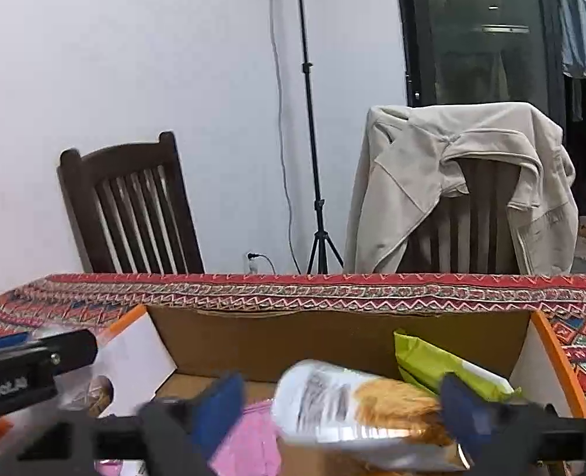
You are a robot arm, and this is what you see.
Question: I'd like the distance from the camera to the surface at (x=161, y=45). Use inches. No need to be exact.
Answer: About 44 in from the camera.

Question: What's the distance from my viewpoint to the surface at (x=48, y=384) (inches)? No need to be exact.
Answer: 6 in from the camera.

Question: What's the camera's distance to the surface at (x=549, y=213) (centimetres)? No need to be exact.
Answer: Close to 91 cm.

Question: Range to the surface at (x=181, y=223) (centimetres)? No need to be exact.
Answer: The camera is 117 cm from the surface at (x=181, y=223).

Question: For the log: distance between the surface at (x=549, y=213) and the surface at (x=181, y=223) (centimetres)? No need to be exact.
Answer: Best guess: 95 cm.

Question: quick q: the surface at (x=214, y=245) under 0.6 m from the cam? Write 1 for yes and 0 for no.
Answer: 0

